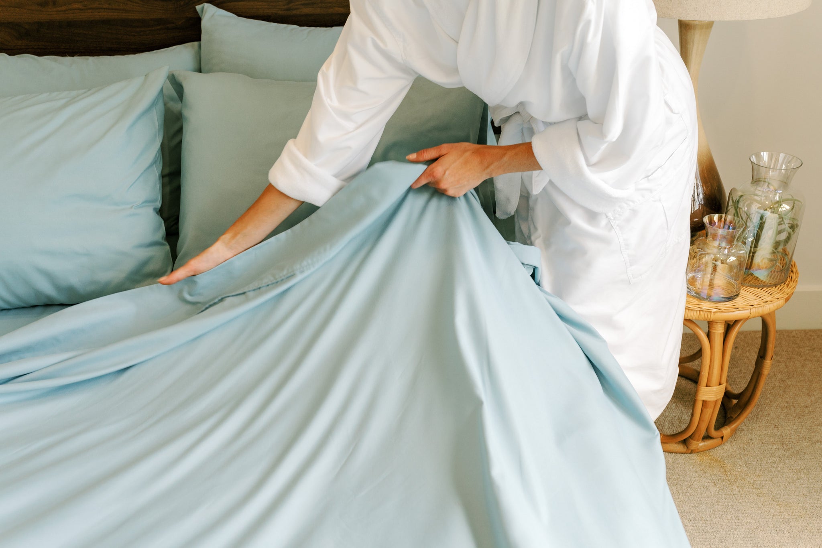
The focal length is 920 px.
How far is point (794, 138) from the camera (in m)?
2.197
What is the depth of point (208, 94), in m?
1.777
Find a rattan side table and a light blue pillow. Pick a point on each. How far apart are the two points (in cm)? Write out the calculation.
Rattan side table: pixel (721, 358), depth ≈ 182.8 cm
Light blue pillow: pixel (261, 137), depth ≈ 174.5 cm
Offset in the image plane ≈ 99.3 cm
Depth offset = 182.8 − 174.5 = 8.3 cm
Total distance = √(offset in the image plane² + depth offset²) = √(99.3² + 8.3²) = 99.6 cm
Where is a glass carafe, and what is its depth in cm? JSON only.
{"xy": [768, 218], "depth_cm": 178.6}
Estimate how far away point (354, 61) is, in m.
1.471
